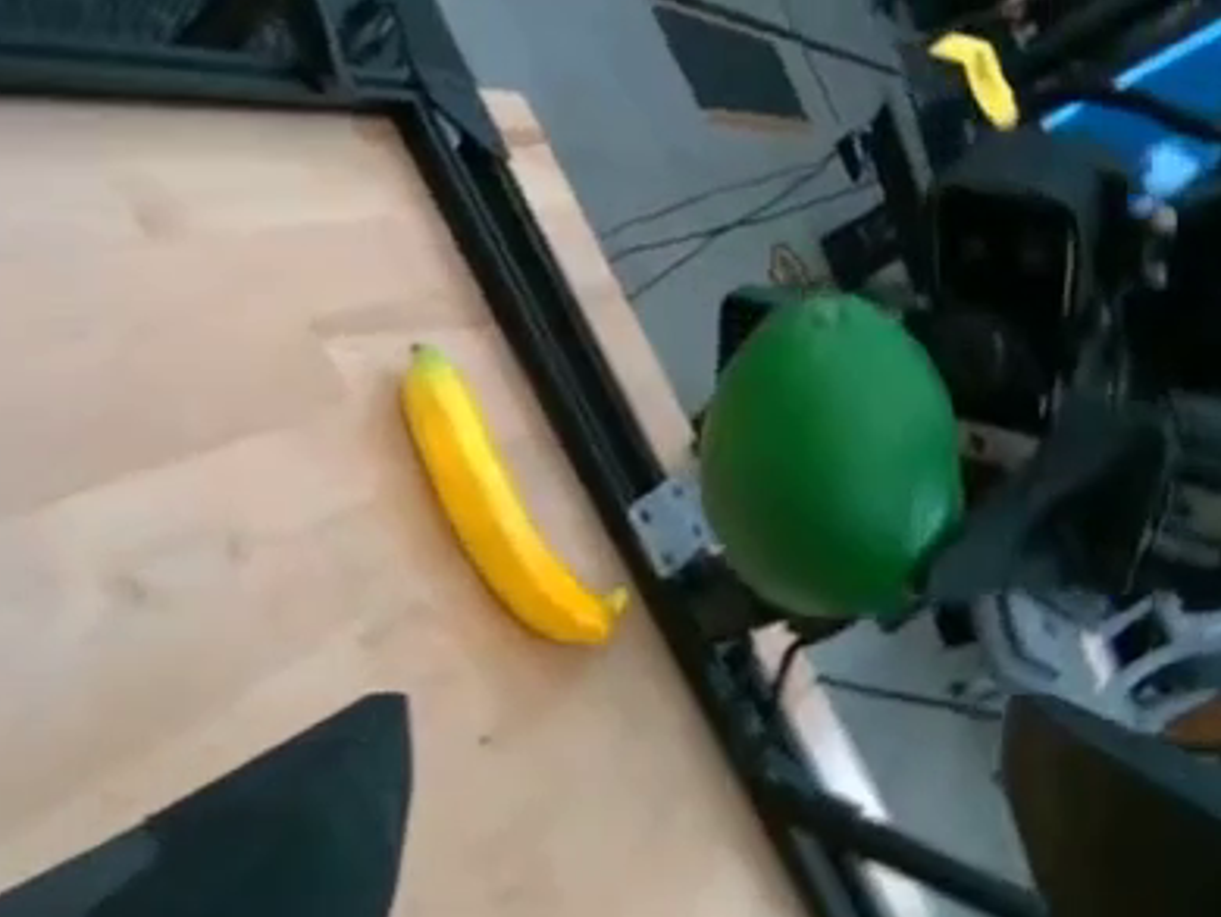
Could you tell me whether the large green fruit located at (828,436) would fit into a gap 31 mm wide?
No.
